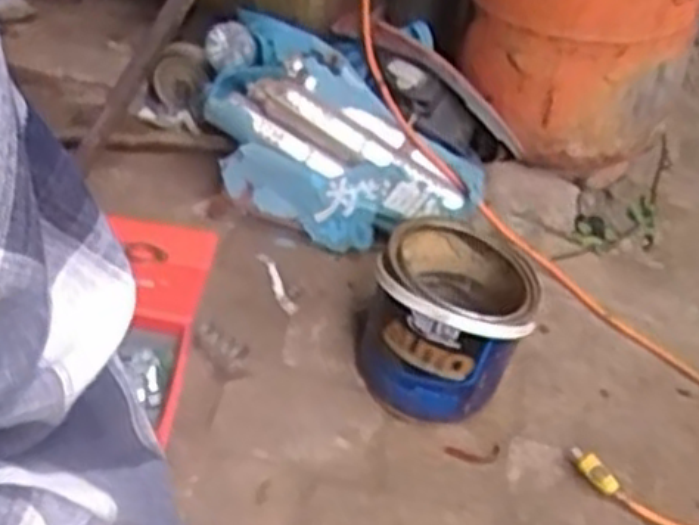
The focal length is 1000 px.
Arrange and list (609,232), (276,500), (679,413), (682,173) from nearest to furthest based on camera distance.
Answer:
(276,500) < (679,413) < (609,232) < (682,173)

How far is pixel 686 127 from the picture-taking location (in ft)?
5.205

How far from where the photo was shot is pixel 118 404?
17.53 inches

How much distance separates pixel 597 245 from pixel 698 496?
416 millimetres

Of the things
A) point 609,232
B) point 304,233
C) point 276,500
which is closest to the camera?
point 276,500

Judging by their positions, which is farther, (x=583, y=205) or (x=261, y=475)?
(x=583, y=205)

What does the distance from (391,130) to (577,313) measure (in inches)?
12.70

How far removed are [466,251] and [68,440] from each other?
73.9cm

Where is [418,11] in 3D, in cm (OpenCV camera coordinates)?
(11.0, -40.3, 160.6)

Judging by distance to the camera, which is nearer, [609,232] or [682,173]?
[609,232]

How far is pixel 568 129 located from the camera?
1341 mm

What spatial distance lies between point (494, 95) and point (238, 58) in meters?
0.345

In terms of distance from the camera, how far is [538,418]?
109.5cm

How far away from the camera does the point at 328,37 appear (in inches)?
51.82

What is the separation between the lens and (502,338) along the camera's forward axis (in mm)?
959

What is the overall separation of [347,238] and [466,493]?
0.365 metres

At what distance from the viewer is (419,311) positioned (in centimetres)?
96.0

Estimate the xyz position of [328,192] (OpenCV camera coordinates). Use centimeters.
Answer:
(-2.6, -8.6, 122.7)

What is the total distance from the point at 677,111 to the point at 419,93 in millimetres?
541

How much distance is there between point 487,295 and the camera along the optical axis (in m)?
1.088

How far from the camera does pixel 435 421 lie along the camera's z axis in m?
1.059

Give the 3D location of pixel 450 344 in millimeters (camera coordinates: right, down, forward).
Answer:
(99, 80, 988)

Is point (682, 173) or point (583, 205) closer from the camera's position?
point (583, 205)
